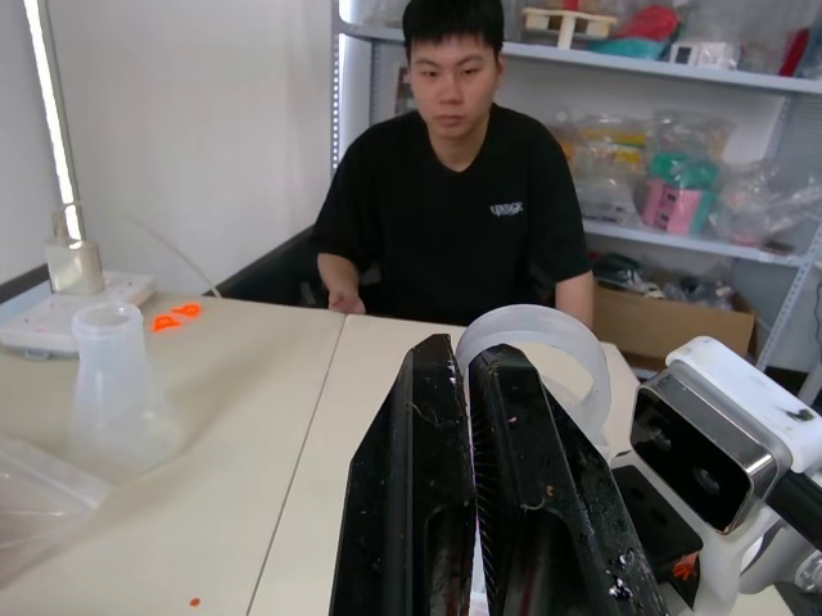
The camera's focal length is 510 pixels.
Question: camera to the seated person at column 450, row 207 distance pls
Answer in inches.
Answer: Roughly 38.1 in.

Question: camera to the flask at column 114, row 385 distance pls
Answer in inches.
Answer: Roughly 15.5 in.

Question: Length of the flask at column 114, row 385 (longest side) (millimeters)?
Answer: I'd put the flask at column 114, row 385 at 142 mm.

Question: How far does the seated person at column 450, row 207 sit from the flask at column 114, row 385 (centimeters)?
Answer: Estimated: 70.0 cm.

